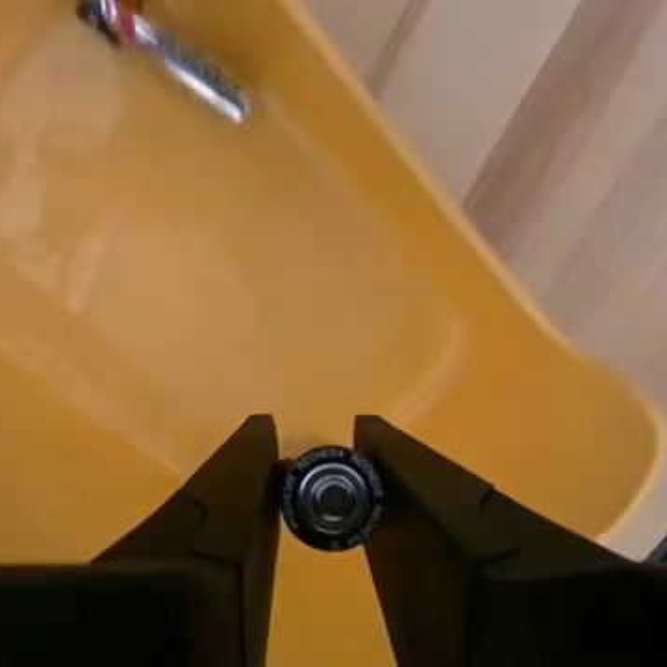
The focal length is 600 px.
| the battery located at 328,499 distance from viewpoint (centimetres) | 8 |
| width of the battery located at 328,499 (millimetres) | 14 |
